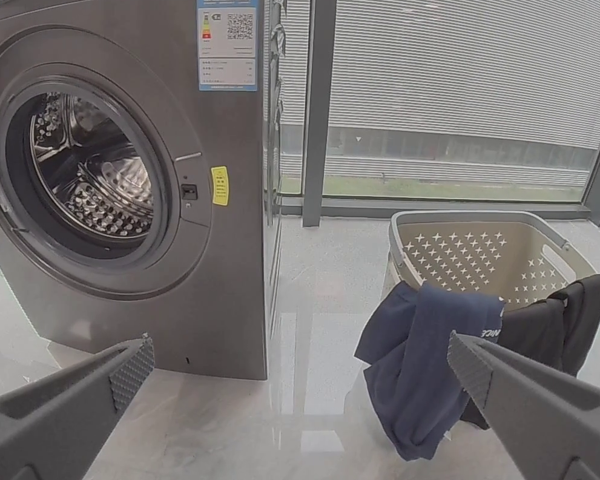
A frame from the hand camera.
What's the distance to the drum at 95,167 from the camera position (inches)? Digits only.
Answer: 26.4
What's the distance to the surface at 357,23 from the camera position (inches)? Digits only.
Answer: 35.6
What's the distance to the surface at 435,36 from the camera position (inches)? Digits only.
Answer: 36.4
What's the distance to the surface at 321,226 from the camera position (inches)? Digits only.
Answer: 47.8
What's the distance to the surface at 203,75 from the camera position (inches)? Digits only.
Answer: 12.1
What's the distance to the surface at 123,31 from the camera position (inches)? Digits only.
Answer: 10.8
